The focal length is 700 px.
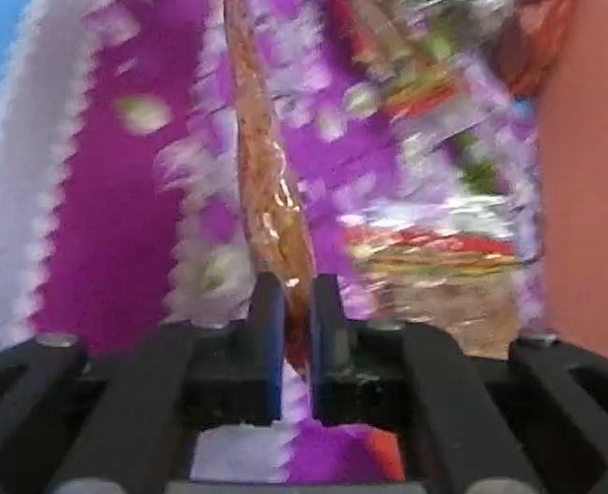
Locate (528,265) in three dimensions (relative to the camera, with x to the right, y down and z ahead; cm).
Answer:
(13.4, 1.4, 40.5)

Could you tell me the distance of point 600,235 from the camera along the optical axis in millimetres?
399

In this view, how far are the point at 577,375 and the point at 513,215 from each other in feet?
1.035

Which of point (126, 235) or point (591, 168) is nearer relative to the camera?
point (126, 235)

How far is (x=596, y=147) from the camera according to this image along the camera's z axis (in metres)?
0.427

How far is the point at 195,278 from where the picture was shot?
250 mm

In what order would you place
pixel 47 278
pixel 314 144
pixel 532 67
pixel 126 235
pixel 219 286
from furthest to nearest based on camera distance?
pixel 532 67 → pixel 314 144 → pixel 219 286 → pixel 126 235 → pixel 47 278

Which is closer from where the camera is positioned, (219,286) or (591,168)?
(219,286)

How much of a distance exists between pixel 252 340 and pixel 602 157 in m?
0.375

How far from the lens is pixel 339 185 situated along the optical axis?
0.328 m

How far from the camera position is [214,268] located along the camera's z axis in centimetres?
25.7

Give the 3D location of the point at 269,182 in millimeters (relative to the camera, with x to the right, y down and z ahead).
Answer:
(-8, -16, 167)

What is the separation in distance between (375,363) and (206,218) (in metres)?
0.160

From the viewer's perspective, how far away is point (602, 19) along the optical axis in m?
0.462

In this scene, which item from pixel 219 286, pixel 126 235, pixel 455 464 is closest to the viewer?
pixel 455 464

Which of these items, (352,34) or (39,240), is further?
(352,34)

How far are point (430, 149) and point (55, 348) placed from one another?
1.000ft

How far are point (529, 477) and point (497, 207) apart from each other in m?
0.336

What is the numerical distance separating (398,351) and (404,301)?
0.703ft

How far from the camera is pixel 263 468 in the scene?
25.1cm

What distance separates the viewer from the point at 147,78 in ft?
0.854

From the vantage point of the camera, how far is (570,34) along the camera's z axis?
0.486 meters

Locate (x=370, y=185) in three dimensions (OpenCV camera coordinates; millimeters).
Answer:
(33, -30, 342)
